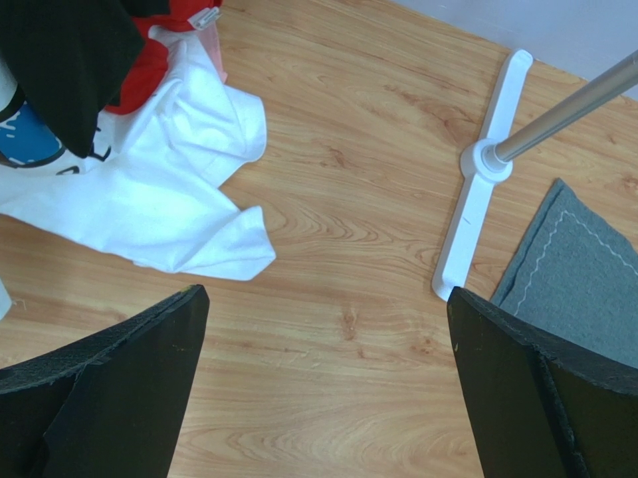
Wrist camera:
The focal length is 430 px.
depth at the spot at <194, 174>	38.0 centimetres.
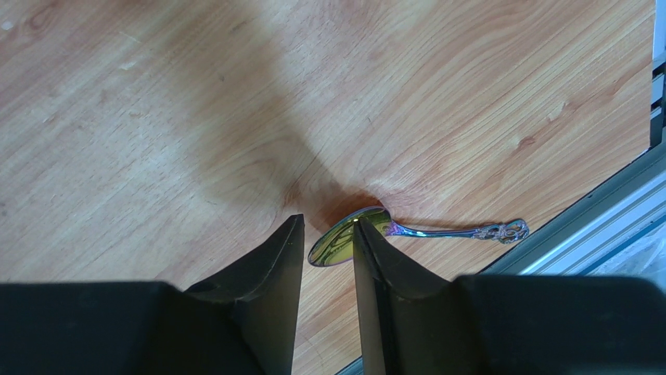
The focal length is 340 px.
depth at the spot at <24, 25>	9.2 centimetres.
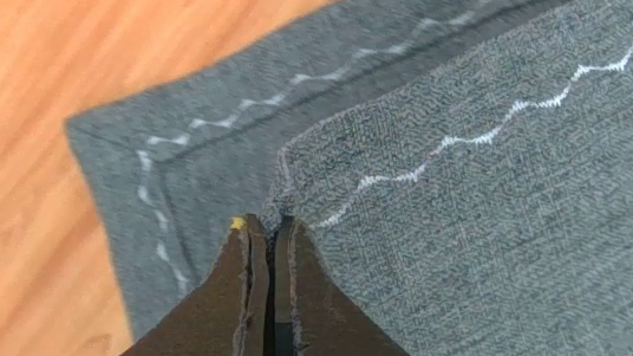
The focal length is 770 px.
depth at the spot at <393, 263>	24.5 centimetres.
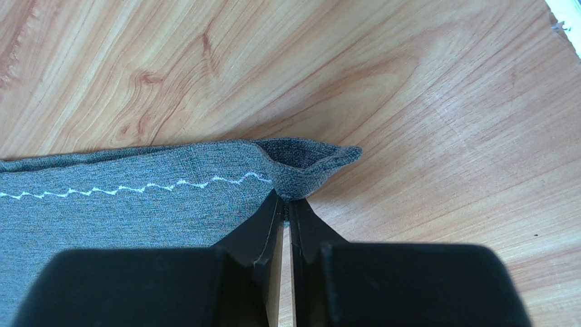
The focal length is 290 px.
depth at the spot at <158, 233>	18.9 centimetres.
